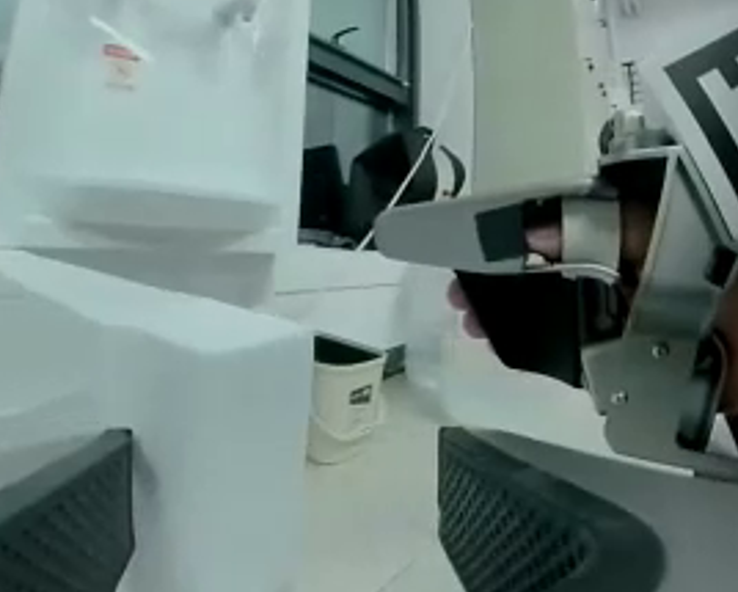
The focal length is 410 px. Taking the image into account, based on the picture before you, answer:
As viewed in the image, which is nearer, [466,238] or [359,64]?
[466,238]

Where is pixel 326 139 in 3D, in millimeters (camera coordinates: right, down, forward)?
(-158, -628, 1581)

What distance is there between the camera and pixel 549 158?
1360 mm

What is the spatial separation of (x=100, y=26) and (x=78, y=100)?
0.074 meters

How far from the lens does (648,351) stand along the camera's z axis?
0.138m

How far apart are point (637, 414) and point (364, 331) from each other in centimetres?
103.4

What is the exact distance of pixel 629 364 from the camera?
0.473 ft

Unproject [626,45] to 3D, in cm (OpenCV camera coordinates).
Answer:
(431.0, -379.5, 564.2)

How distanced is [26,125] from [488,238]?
0.311m

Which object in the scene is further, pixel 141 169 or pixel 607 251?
pixel 141 169

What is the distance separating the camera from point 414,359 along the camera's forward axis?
49.38 inches

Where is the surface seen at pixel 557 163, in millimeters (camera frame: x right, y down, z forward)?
(650, -428, 1347)

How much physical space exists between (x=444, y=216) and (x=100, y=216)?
25.3cm

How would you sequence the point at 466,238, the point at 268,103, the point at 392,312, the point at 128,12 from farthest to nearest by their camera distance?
the point at 392,312 → the point at 268,103 → the point at 128,12 → the point at 466,238

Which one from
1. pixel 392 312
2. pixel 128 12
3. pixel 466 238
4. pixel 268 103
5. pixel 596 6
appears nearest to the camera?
pixel 466 238

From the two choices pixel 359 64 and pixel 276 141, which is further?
pixel 359 64

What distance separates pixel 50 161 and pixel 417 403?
997 mm

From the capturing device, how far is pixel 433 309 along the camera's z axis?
1.187m

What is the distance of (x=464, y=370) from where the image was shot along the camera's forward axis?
986mm

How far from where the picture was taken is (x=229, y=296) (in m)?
0.433

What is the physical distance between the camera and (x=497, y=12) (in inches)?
54.72

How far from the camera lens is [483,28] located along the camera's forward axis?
1434 mm

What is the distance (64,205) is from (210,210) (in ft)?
0.399
